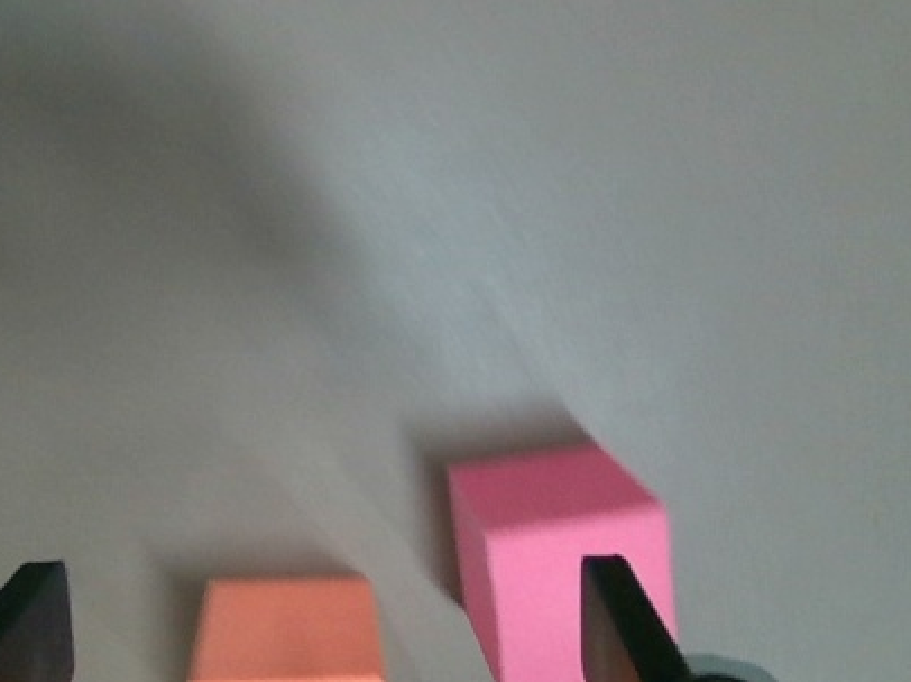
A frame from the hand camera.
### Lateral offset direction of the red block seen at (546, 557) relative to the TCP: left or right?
Right.

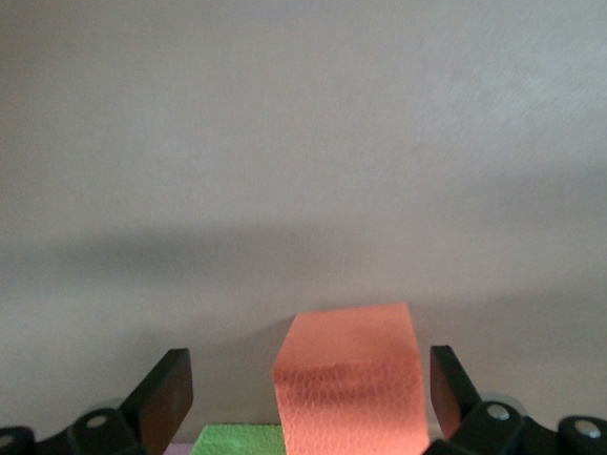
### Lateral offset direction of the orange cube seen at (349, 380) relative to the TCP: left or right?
Right.

